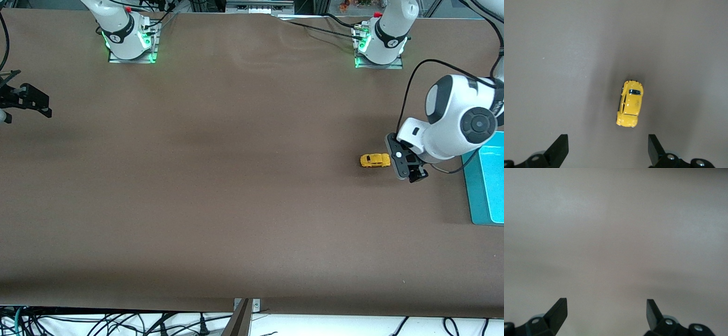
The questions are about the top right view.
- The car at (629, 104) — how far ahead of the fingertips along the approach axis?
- About 11.7cm, forward only.
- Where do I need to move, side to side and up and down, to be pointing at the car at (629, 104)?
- Slide 3.6cm to the right and 1.4cm up.
